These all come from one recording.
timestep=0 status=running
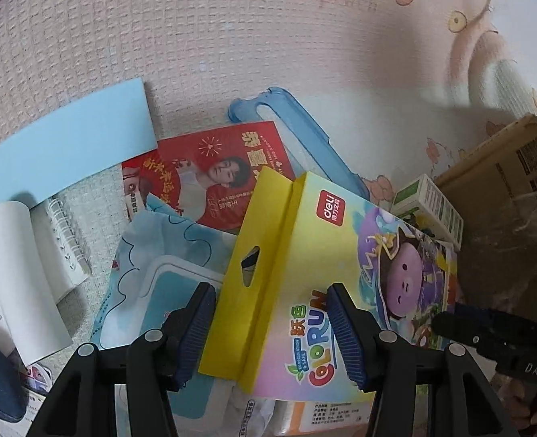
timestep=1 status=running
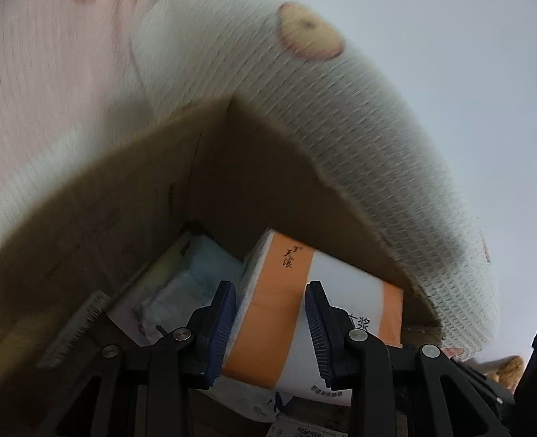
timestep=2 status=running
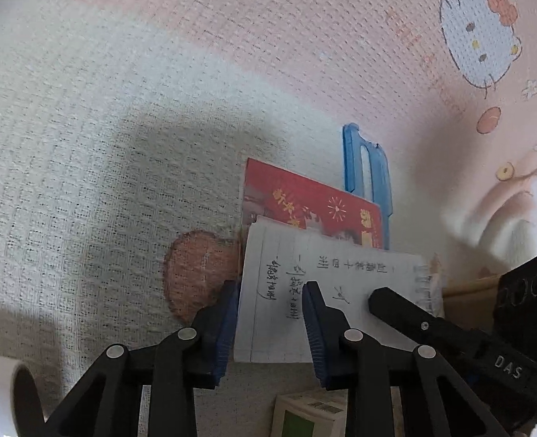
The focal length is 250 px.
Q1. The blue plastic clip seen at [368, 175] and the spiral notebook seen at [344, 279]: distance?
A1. The distance is about 13.1cm.

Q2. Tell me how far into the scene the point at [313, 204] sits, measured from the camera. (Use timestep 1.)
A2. 18.0cm, roughly.

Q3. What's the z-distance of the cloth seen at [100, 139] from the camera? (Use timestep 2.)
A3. Roughly 9.3cm.

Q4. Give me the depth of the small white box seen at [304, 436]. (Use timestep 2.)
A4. Close to 9.2cm.

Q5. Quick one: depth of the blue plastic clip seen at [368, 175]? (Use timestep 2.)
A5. It's about 23.5cm away.

